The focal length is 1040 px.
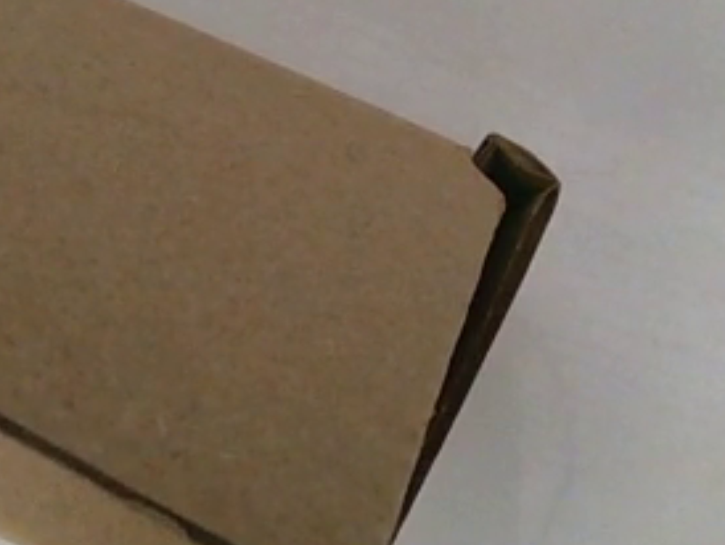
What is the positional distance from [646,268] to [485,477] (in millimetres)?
62

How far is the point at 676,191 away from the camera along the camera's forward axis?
0.820 feet

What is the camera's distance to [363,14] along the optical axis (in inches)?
10.02

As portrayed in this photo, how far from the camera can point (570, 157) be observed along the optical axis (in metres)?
0.251

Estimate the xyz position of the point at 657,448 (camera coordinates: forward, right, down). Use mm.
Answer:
(248, 69, 41)

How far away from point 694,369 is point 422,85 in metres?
0.093

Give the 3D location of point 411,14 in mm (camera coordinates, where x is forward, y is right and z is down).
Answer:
(254, 12, -63)

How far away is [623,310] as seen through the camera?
249 mm

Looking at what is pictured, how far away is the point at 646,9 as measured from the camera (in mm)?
252

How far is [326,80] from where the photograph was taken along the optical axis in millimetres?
254

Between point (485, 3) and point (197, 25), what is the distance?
0.233 ft

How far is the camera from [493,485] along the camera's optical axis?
24.9 cm

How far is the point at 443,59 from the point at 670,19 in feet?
0.179

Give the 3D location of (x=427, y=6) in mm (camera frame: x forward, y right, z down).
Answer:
(254, 16, -65)

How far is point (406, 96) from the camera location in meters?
0.253

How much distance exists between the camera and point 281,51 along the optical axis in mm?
255
